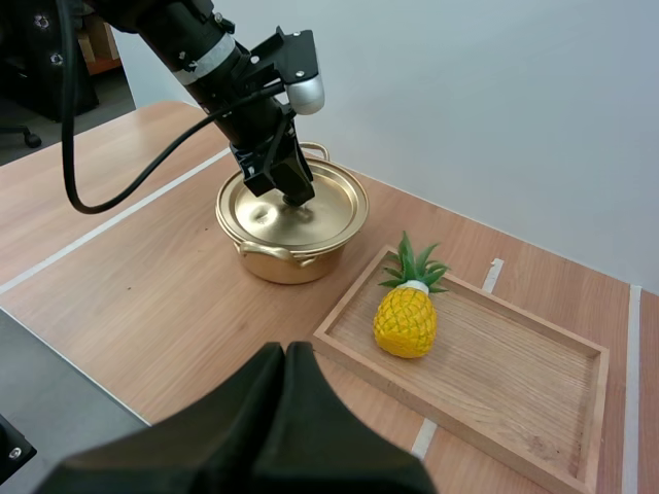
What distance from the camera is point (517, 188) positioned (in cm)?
52.0

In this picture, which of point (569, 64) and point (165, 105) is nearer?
point (569, 64)

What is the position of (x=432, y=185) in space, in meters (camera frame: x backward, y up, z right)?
(-0.585, 0.094, 0.146)

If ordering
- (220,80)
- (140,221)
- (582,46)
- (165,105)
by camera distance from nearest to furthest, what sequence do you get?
(220,80)
(582,46)
(140,221)
(165,105)

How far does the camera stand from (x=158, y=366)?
378mm

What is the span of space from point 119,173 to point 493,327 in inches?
21.71

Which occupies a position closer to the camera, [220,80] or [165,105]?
[220,80]

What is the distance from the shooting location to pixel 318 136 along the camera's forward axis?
64.1cm

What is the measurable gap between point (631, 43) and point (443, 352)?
1.141ft

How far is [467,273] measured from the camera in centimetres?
50.2

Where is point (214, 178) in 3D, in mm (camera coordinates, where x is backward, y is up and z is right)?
(-599, 107, -177)

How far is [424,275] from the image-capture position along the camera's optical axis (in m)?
0.423

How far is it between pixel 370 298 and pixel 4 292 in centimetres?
39.3

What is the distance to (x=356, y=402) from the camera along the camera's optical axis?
0.371m

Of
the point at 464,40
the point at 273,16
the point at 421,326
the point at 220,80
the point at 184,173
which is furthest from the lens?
the point at 184,173

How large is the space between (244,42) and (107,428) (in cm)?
97.8

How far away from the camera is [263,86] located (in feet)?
1.095

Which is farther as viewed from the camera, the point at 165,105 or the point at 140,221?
the point at 165,105

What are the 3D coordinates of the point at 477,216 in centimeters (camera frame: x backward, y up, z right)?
(-57.4, 4.8, 20.7)

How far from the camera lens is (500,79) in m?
0.455

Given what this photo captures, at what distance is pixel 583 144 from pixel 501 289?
18.9 centimetres

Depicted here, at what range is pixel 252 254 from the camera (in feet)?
1.384

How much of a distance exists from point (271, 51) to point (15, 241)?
0.391m
